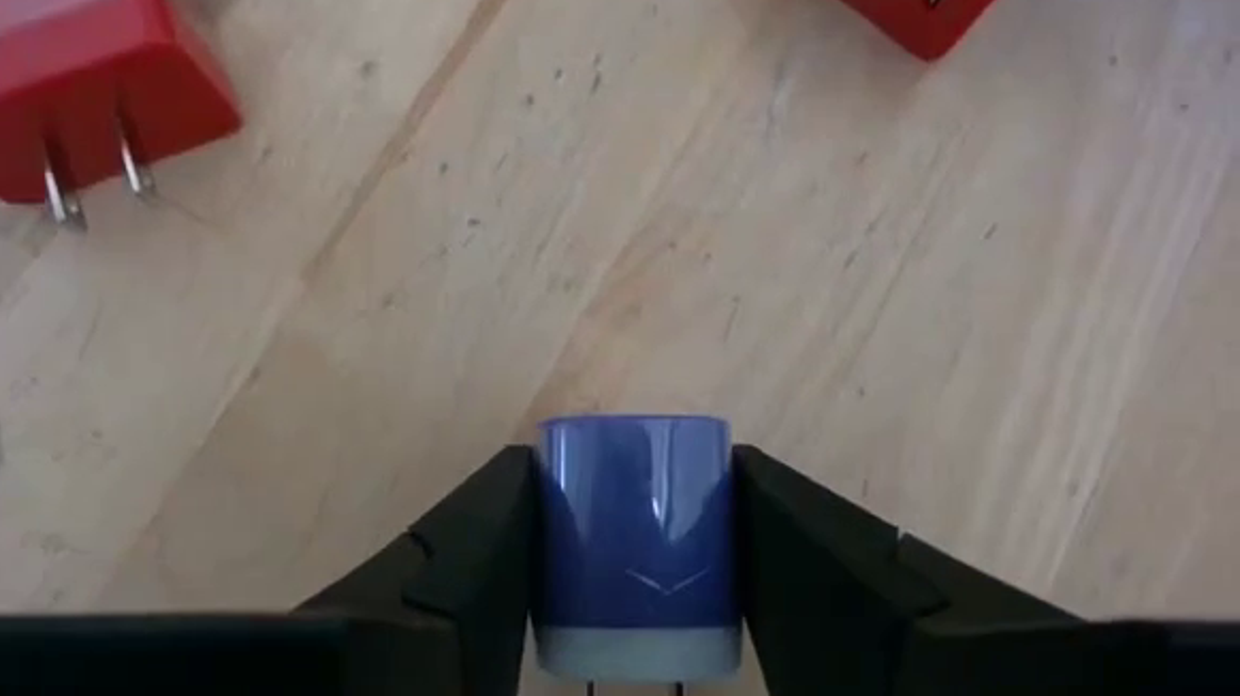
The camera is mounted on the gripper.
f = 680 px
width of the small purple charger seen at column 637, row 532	25 mm
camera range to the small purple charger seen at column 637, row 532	86 mm
